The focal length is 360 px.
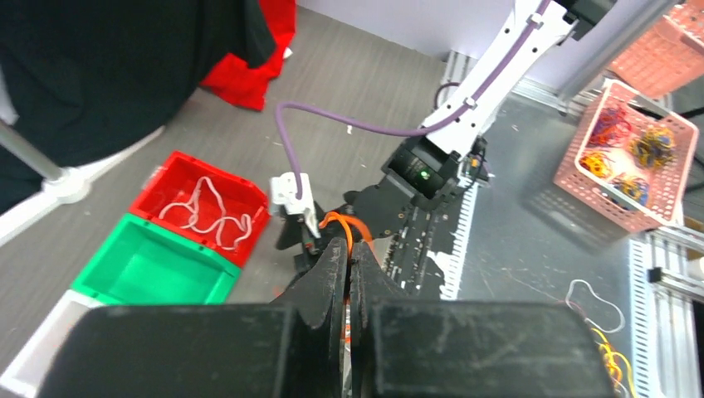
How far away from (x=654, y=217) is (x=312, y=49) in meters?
0.77

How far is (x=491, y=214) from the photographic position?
70.7 centimetres

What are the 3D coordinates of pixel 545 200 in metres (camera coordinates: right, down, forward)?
(0.400, -0.002, 0.740)

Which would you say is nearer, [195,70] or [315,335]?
[315,335]

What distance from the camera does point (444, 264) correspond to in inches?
25.55

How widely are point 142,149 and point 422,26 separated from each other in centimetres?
65.7

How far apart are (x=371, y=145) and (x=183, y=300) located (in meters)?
0.44

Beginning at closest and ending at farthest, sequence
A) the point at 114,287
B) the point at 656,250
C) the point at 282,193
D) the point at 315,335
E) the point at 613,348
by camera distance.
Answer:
the point at 315,335
the point at 282,193
the point at 114,287
the point at 613,348
the point at 656,250

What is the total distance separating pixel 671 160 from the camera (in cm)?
76.5

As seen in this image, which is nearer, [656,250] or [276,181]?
[276,181]

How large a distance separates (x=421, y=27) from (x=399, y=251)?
1.765 ft

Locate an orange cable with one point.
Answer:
(349, 230)

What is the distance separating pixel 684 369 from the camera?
640 mm

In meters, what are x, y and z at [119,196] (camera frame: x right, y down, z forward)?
(-0.396, -0.009, 0.606)

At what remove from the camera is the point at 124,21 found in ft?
1.66

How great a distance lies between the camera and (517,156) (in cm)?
77.5

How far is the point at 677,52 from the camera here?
89.6cm

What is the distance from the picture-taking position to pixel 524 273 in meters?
0.67
